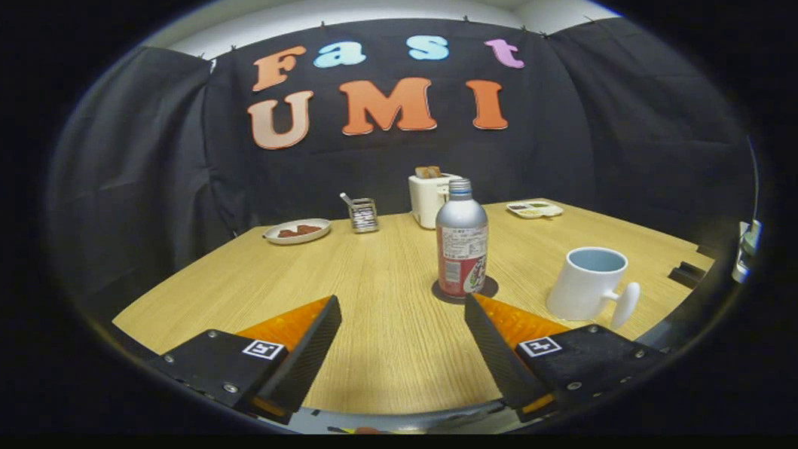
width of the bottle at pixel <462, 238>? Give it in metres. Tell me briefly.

It's about 0.059 m across.

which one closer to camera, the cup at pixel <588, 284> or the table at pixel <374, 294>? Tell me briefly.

Pretty sure it's the cup.

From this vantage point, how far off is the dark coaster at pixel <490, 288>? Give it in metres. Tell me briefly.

That's 0.297 m.

